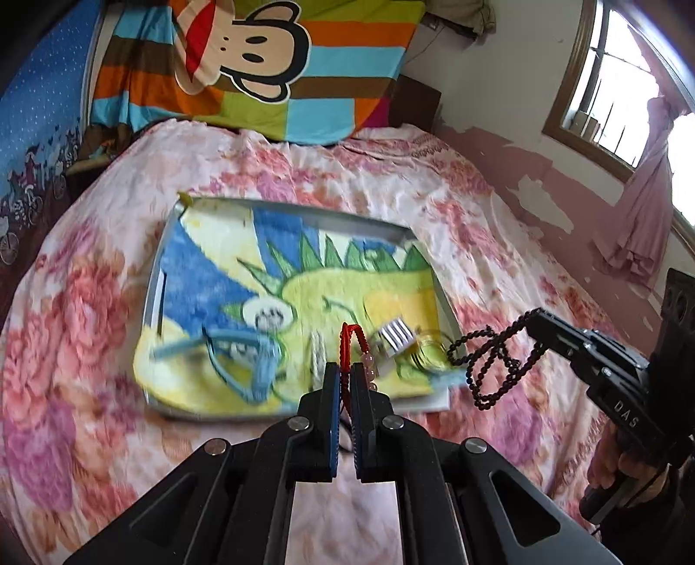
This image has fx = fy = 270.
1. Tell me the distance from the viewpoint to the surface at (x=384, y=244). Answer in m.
0.40 meters
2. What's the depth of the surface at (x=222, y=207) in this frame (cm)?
30 centimeters
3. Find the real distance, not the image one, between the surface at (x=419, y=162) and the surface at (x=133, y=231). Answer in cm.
118 centimeters
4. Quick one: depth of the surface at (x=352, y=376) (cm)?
11 centimeters
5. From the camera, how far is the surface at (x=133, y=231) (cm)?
25 centimeters
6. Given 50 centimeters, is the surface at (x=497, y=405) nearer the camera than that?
Yes
